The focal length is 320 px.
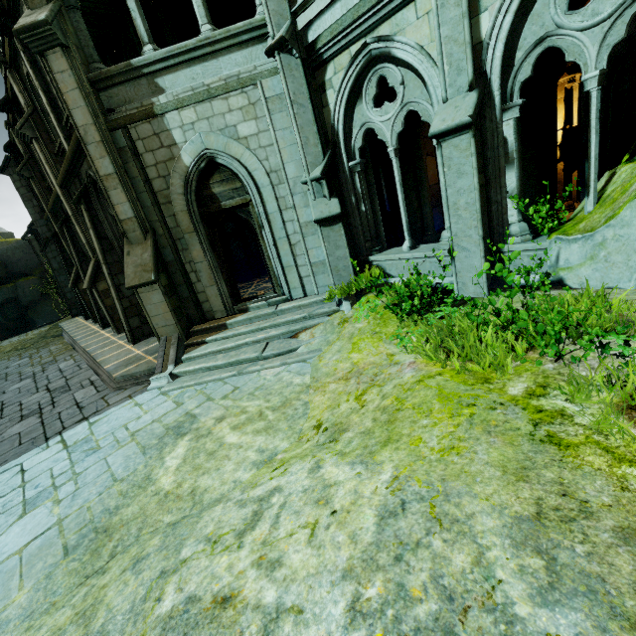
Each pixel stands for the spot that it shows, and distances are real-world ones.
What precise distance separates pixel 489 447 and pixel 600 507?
75 centimetres

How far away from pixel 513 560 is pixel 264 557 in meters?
1.73

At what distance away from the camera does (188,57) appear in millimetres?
6918

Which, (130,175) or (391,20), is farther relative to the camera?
(130,175)

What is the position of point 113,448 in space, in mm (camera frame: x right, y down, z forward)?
(-3542, 2267, 5516)

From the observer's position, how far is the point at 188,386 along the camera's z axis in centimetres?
698

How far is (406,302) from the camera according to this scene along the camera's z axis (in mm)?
5660

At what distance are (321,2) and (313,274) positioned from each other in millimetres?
5272

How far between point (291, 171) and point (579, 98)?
7706 millimetres

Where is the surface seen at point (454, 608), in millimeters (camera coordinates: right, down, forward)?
(739, 1572, 1720)

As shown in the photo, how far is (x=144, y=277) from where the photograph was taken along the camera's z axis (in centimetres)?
752

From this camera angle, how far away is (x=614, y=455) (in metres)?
2.32

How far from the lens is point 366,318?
6738 millimetres

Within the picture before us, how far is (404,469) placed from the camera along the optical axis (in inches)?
111

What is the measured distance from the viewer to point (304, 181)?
7.36m

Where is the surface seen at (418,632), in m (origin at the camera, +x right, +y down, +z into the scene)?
(0.52, 1.64, 1.65)

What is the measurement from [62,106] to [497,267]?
36.2 feet

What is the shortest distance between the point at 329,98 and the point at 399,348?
5.56m

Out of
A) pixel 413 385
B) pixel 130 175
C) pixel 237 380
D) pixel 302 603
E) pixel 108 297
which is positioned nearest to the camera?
pixel 302 603

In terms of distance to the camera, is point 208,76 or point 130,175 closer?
point 208,76

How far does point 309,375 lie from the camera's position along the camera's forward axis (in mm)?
6098

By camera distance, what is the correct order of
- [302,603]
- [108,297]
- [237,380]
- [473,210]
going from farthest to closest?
[108,297] → [237,380] → [473,210] → [302,603]
